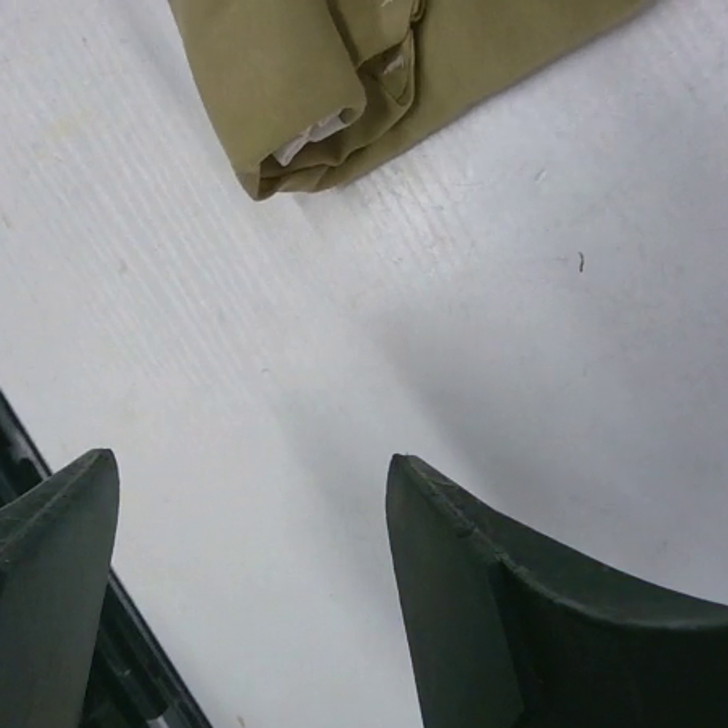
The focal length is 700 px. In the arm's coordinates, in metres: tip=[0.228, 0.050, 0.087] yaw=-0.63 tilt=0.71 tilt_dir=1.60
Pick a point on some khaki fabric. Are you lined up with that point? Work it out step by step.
Khaki fabric: at (384, 63)
Going straight down, the gripper lands at: (371, 372)
Error right in the image ≈ 0.003 m
Error up in the image ≈ 0.085 m
Image right, in the arm's axes = (cos(yaw), sin(yaw)) = (cos(-0.63), sin(-0.63)) = (0.808, -0.589)
Image up, in the arm's axes = (-sin(yaw), cos(yaw)) = (0.589, 0.808)
Move = error right × image right + error up × image up = 0.003 × (0.808, -0.589) + 0.085 × (0.589, 0.808) = (0.052, 0.067) m
New position = tip + move = (0.228, 0.050) + (0.052, 0.067) = (0.280, 0.117) m
Distance to move = √(0.052² + 0.067²) = 0.085 m
Lined up (within 0.02 m)? 0.085 ≥ 0.02, so no
